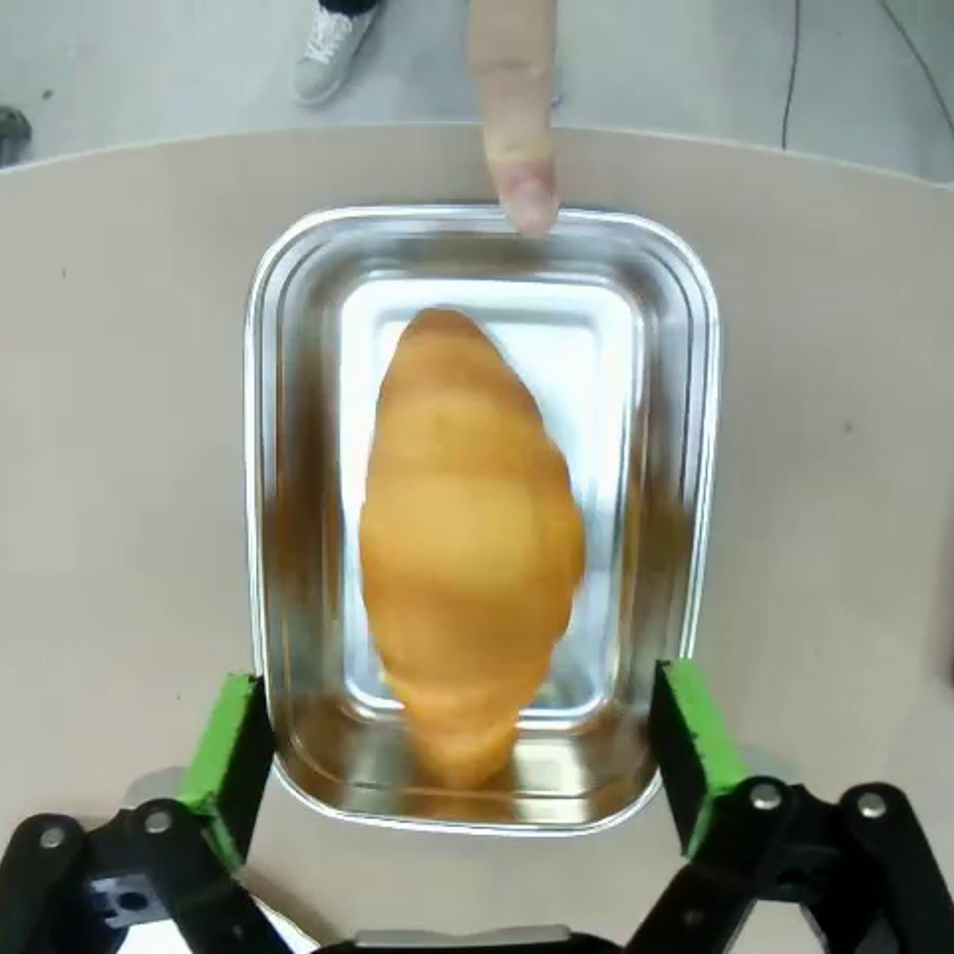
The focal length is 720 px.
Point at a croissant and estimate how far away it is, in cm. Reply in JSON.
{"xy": [474, 537], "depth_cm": 17.4}
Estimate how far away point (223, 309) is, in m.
0.241
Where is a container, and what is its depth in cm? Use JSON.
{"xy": [597, 309], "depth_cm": 22.3}
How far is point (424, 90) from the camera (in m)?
1.021
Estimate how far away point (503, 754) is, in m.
0.223
